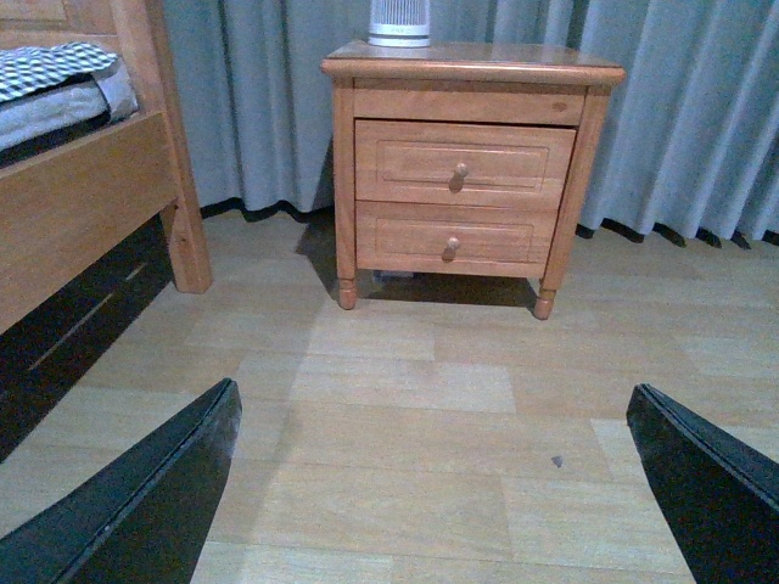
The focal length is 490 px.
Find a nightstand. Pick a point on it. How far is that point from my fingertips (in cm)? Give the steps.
Where the fingertips would meet: pixel (431, 401), depth ≈ 10.2 cm
Nightstand: pixel (466, 142), depth ≈ 82.1 cm
Forward = object depth − fingertip depth = 82.1 − 10.2 = 71.9 cm
Right of the fingertips ≈ 12.3 cm
Down from the fingertips ≈ -28.6 cm
Distance = √(forward² + right² + down²) = √(71.9² + 12.3² + (-28.6)²) = 78.4 cm
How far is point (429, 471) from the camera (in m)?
0.687
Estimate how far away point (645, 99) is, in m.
1.099
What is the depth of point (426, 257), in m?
0.916
